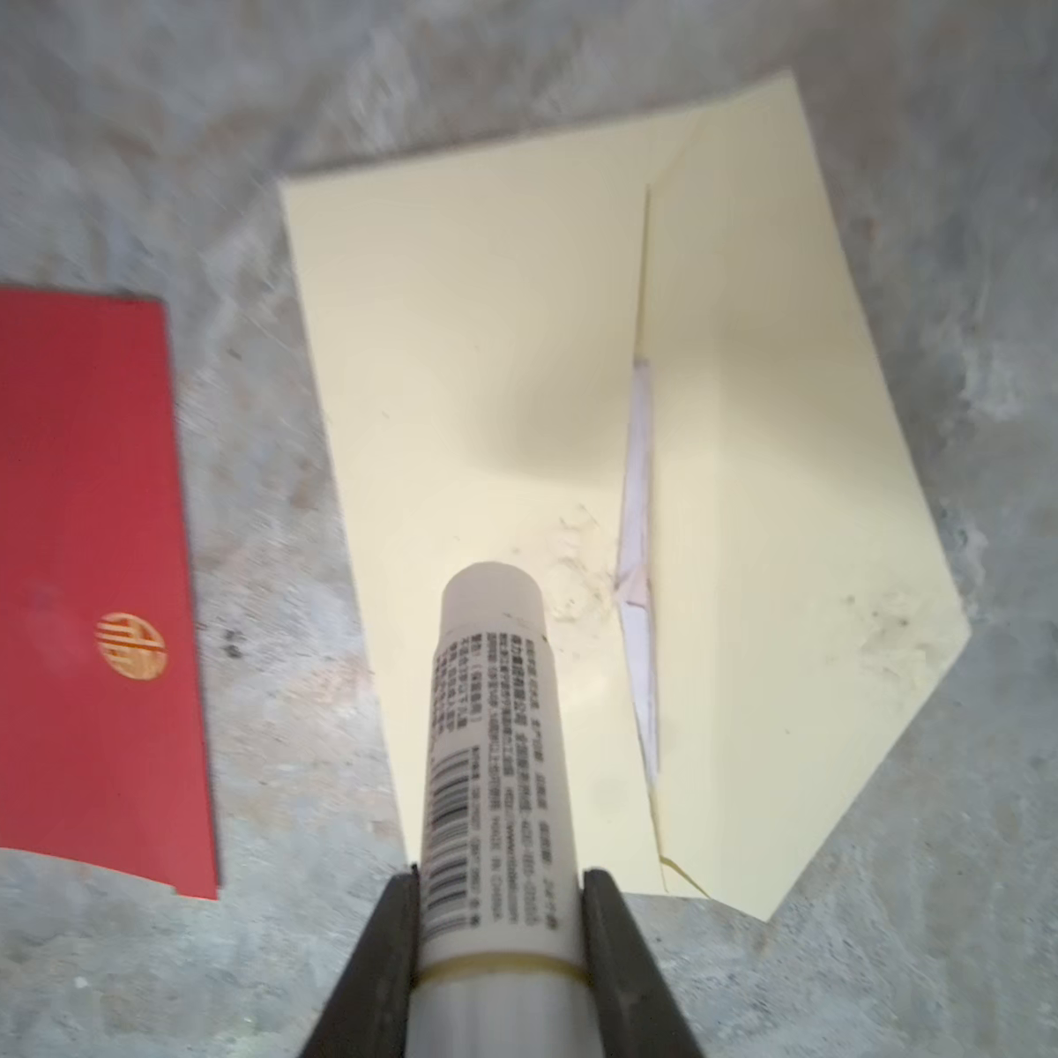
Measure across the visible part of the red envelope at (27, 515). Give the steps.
Real span ≈ 22.0 cm
Opposite edges: (6, 289), (61, 856)
Span in pixels = √((61 - 6)² + (856 - 289)²) = 570 px
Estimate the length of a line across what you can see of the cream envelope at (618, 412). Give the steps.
Real span ≈ 22.7 cm
Opposite edges: (560, 133), (721, 900)
Span in pixels = √((721 - 560)² + (900 - 133)²) = 784 px
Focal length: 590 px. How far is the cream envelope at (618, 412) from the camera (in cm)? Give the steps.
Distance = focal length · real span / span in pixels = 590 · 22.7 / 784 = 17.1 cm
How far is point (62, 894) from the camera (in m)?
0.278
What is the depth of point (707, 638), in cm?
17.8
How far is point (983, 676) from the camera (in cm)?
16.9
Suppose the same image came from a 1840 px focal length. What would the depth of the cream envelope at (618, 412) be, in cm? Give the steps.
Distance = focal length · real span / span in pixels = 1840 · 22.7 / 784 = 53.3 cm
